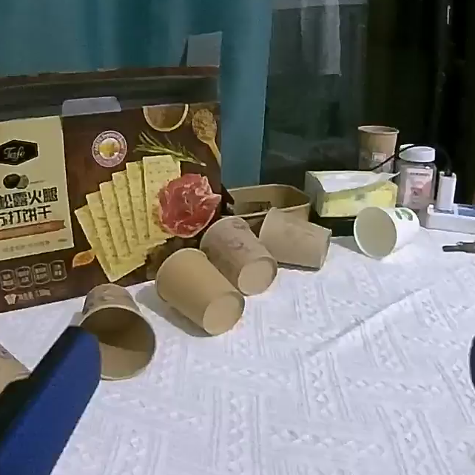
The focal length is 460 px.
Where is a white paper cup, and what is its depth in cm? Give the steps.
Location: (385, 230)
Edges: (354, 233), (417, 233)
Size in the image = 417 - 354 = 63 px
Actual size ~ 9.4 cm
Depth = focal length * actual size / size in the image = 460 * 9.4 / 63 = 68.6 cm
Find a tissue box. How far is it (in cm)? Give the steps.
Location: (348, 191)
Edges: (307, 194), (397, 194)
Size in the image = 397 - 307 = 90 px
Actual size ~ 14.5 cm
Depth = focal length * actual size / size in the image = 460 * 14.5 / 90 = 74.1 cm
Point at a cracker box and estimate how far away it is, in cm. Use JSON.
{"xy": [89, 184], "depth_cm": 48.3}
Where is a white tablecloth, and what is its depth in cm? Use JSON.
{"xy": [289, 421], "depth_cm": 33.9}
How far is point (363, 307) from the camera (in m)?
0.517
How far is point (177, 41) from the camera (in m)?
0.621
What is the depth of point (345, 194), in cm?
68.6
